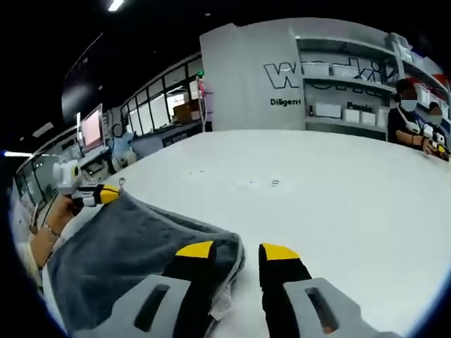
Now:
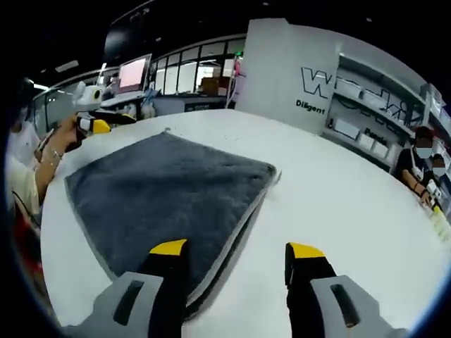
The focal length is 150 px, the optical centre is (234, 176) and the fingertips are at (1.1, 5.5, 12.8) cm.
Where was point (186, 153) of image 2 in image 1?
[141, 224]
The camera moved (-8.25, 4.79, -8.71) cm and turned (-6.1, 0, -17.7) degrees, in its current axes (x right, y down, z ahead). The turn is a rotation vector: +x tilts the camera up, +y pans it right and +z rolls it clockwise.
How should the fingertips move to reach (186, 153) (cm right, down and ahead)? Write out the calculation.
Match in image 1: (141, 224)
Lens distortion: too large to triangulate
Estimated depth ≈ 31.4 cm
Right of the camera ≈ -10.5 cm
Down from the camera ≈ -5.0 cm
From the fingertips = (right, down, depth) - fingertips = (-10.5, -5.0, 31.4) - (1.1, 5.5, 12.8) = (-11.6, -10.5, 18.6) cm
Between the fingers? no
